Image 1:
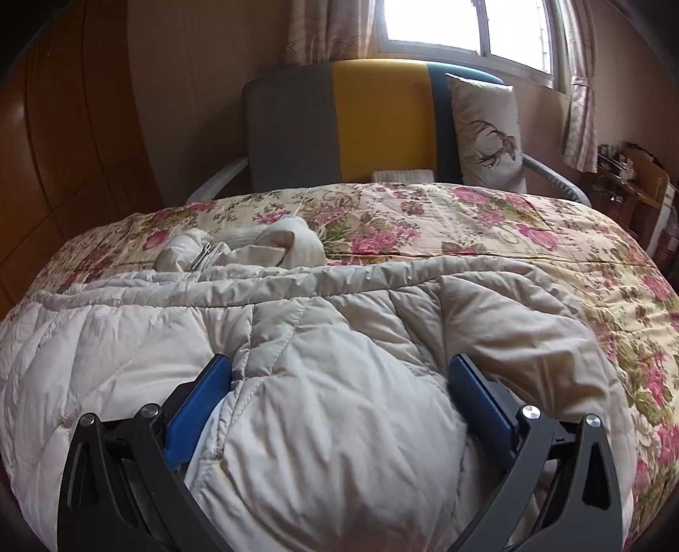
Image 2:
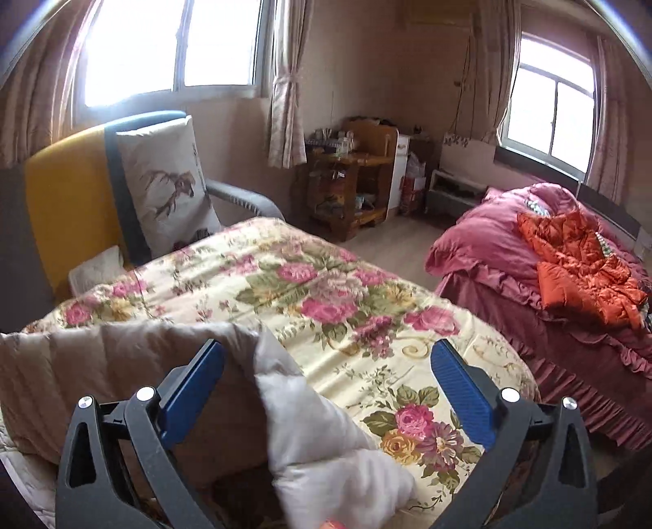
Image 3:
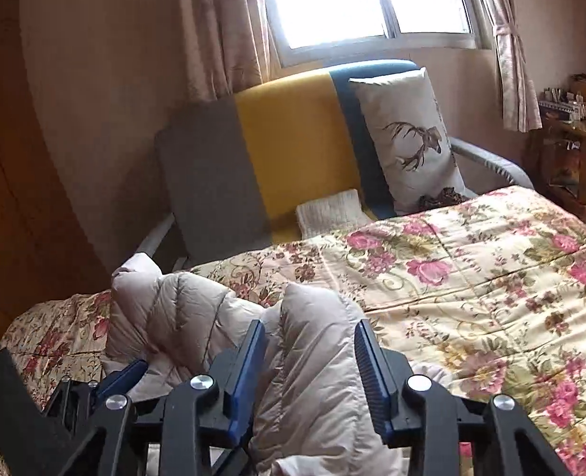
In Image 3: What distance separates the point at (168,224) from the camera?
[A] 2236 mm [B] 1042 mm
[B] 1042 mm
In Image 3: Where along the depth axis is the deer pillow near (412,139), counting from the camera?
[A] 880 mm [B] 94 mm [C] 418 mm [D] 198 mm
[A] 880 mm
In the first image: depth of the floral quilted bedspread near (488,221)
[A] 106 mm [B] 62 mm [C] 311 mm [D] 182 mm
[C] 311 mm
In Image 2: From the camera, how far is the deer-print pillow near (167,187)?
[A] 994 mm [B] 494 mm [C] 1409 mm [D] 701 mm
[D] 701 mm
